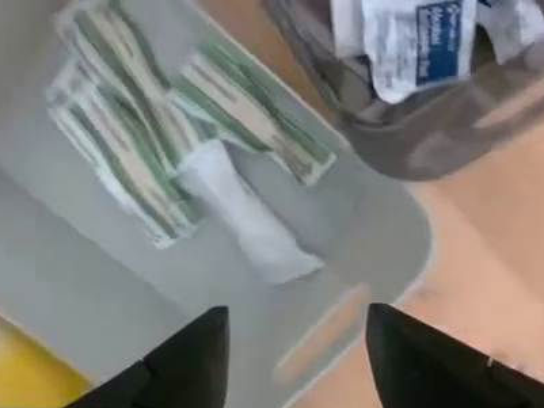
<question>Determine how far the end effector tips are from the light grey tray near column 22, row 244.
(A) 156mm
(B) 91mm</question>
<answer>A</answer>
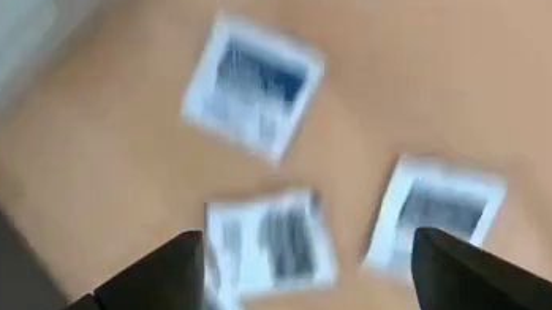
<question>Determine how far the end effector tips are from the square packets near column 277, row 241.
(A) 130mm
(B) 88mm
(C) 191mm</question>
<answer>A</answer>
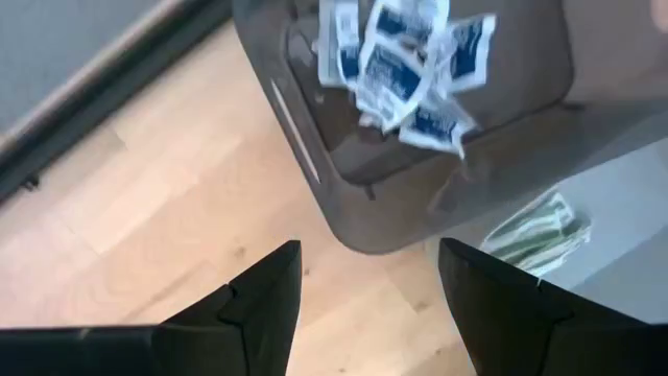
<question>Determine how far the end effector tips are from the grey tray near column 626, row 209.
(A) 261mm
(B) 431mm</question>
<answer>A</answer>
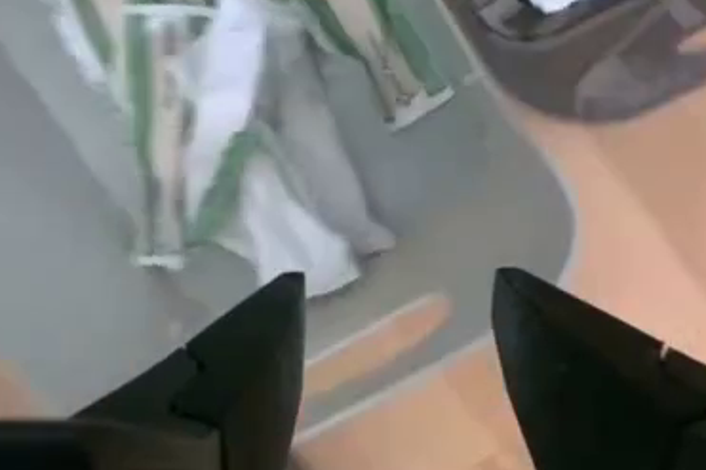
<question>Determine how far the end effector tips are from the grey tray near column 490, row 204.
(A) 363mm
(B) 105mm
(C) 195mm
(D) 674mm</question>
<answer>B</answer>
